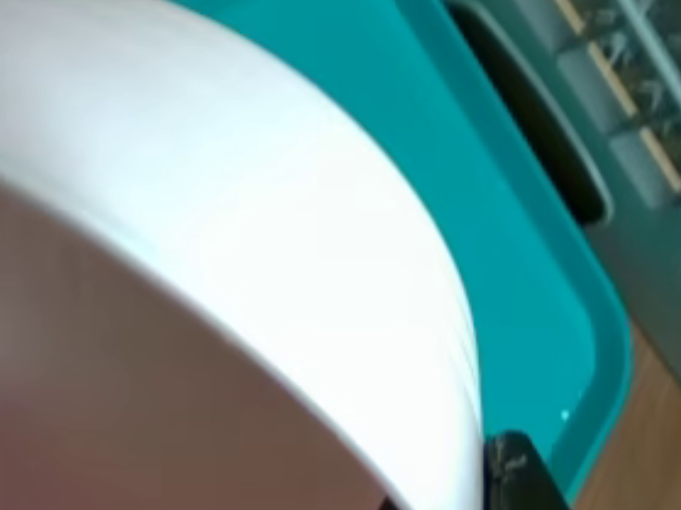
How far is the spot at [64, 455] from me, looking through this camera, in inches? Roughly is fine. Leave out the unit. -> 5
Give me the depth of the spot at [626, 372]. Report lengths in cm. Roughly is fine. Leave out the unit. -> 43
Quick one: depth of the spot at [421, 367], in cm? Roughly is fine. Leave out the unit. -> 8
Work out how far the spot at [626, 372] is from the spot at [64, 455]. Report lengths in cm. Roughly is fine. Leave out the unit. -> 36
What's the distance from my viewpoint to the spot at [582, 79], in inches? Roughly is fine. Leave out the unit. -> 15
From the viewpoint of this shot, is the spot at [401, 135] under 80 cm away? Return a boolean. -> True
